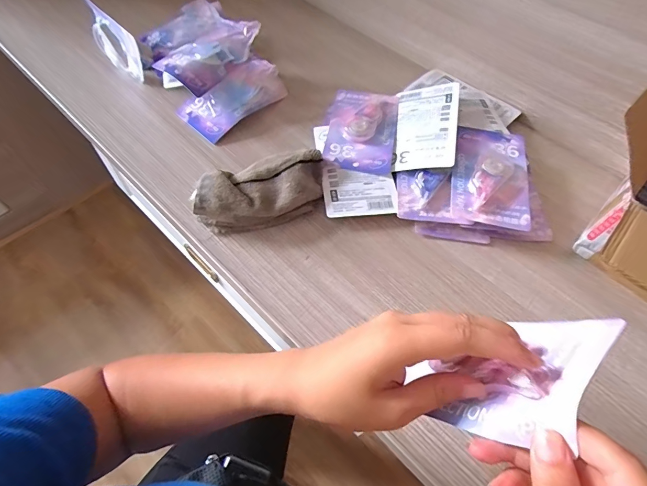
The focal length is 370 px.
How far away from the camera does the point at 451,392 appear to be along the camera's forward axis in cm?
21.4

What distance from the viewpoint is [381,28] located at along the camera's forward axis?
728 mm

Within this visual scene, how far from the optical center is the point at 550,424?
0.183 m

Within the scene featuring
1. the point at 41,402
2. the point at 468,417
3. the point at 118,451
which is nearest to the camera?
the point at 468,417

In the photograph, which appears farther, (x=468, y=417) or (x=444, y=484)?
(x=444, y=484)

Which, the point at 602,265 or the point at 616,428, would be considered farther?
the point at 602,265

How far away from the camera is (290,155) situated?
1.572ft

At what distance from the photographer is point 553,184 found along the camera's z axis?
1.724ft

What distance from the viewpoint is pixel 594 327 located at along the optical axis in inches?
8.45

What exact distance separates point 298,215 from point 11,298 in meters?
1.397

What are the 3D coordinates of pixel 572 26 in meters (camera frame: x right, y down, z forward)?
(0.319, -0.277, 0.475)

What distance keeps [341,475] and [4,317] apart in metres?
1.287

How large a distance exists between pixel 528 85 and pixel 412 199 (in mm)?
270

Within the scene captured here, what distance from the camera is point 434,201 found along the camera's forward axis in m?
0.473

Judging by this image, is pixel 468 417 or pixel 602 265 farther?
pixel 602 265

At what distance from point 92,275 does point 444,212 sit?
1.363 m

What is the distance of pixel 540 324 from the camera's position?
0.815 ft

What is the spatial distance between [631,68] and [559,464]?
0.512 metres

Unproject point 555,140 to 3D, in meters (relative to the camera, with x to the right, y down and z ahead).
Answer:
(0.361, -0.160, 0.577)

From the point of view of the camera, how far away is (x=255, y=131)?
0.565 meters

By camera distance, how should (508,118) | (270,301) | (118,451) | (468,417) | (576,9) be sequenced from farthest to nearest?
(508,118), (576,9), (270,301), (118,451), (468,417)

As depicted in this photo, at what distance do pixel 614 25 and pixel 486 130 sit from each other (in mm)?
176

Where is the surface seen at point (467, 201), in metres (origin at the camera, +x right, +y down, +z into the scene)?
(0.179, -0.051, 0.461)
